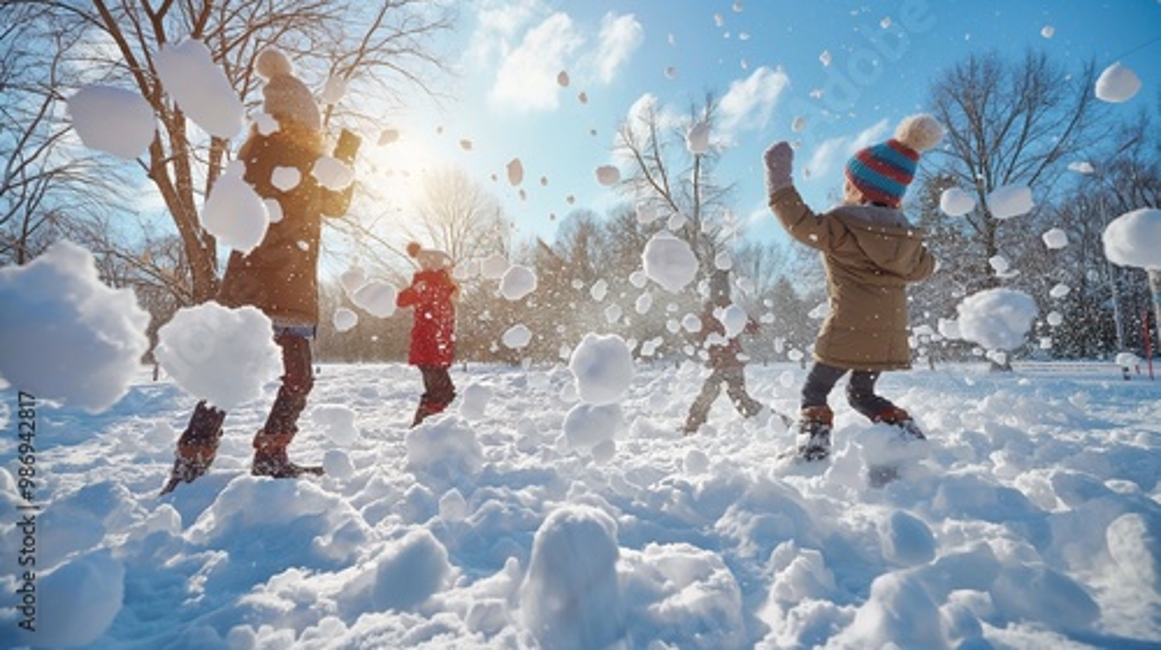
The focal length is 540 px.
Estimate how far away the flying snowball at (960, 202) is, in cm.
332.6
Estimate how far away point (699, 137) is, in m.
3.62
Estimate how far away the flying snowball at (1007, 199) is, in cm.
306.6
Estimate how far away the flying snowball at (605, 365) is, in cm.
243.9
